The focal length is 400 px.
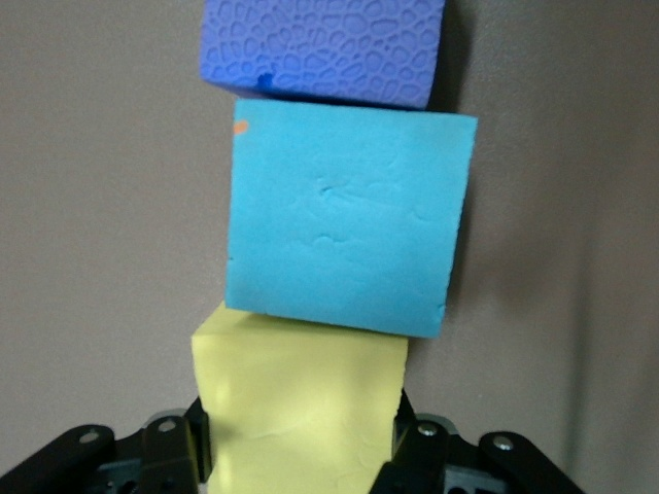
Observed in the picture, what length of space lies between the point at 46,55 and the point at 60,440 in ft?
0.468

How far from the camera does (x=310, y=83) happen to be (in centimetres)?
9.6

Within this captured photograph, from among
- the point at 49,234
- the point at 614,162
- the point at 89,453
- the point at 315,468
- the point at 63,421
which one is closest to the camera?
the point at 89,453

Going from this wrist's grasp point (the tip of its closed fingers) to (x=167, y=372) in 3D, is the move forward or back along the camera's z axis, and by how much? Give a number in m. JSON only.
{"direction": "forward", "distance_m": 0.020}

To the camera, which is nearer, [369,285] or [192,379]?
[369,285]

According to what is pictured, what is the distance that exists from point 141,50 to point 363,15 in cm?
10.4

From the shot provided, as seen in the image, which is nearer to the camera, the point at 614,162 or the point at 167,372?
the point at 614,162

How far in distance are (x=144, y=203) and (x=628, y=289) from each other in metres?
0.203

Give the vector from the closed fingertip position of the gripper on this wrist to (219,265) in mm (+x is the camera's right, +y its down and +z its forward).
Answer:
(-38, -56, 6)

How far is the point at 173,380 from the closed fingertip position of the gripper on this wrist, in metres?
0.067

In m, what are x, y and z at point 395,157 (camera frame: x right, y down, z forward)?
(0.016, -0.024, 0.101)

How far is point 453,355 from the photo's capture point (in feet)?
0.568

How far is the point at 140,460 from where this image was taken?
10.3 cm

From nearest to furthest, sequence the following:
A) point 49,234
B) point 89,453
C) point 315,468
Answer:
point 89,453 → point 315,468 → point 49,234

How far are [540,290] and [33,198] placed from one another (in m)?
0.217

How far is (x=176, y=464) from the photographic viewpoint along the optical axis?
9.0 centimetres

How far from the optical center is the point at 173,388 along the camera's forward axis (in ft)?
0.610

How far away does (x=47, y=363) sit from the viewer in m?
0.188

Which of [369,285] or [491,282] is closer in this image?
[369,285]

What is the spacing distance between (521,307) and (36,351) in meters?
0.221

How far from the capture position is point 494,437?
10.7cm

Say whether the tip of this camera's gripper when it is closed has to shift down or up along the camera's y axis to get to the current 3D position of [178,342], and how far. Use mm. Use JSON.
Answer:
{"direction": "up", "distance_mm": 21}

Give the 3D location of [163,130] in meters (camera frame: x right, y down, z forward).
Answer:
(-0.068, -0.049, 0.159)

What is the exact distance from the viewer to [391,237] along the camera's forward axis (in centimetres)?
10.5

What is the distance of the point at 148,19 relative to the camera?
0.492ft

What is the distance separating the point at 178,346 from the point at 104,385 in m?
0.044

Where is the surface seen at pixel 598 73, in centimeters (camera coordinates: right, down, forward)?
(9.7, -6.5, 14.4)
